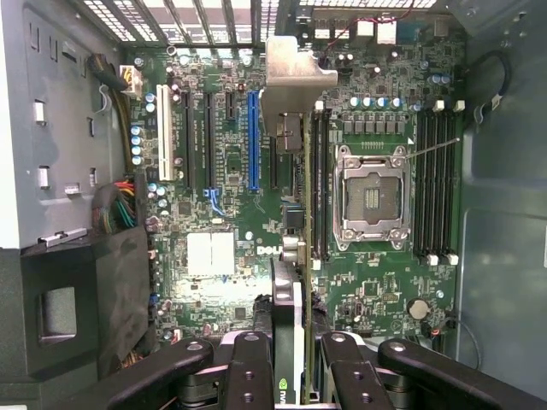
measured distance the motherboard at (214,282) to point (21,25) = 24.2 cm
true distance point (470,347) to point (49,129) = 39.7 cm
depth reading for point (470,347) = 32.4 cm
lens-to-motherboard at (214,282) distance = 33.2 cm
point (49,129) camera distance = 20.6 cm
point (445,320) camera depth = 33.6 cm
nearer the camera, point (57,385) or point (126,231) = Point (57,385)
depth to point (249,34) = 28.9 cm
